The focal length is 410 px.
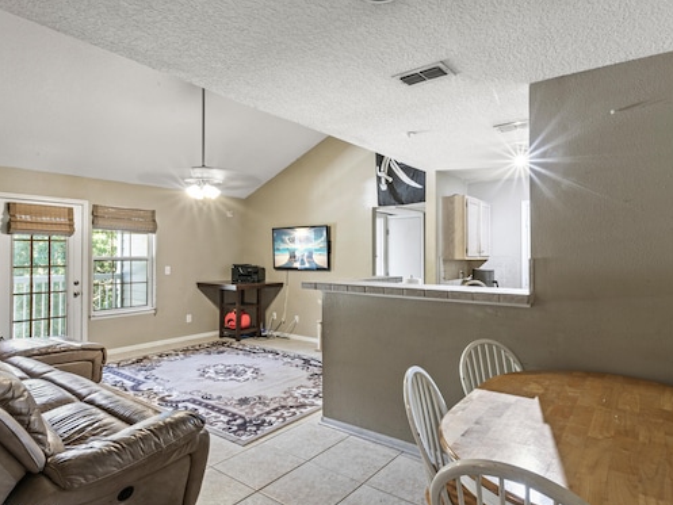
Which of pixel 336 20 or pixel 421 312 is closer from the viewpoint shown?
pixel 336 20

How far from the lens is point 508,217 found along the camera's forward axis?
554 centimetres

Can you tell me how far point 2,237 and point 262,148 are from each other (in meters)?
3.26

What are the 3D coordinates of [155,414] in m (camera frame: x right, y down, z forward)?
(-1.00, 0.90, 2.30)

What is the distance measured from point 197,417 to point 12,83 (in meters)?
3.59

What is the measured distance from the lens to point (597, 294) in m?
2.09

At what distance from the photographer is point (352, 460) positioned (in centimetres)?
262

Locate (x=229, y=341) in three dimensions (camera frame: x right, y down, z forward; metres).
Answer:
(-1.63, 1.36, 6.30)

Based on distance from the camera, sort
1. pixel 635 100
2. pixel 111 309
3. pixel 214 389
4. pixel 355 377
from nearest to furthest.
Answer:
pixel 635 100
pixel 355 377
pixel 214 389
pixel 111 309

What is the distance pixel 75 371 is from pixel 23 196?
2.35 meters

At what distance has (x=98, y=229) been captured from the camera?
545cm

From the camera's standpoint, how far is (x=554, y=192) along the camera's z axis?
2.22 metres

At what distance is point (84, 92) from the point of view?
13.4ft

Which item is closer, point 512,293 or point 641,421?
point 641,421

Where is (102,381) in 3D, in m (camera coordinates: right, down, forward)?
(-2.39, 1.31, 4.24)

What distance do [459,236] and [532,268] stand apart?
98.5 inches

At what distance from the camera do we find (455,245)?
4.73 meters

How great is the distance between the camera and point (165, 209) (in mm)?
6132

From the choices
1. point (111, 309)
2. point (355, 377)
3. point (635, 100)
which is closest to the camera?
point (635, 100)

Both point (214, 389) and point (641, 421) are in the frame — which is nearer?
point (641, 421)

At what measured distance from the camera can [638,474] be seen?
1069mm

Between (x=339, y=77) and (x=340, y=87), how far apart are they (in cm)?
12

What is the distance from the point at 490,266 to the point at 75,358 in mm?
4948
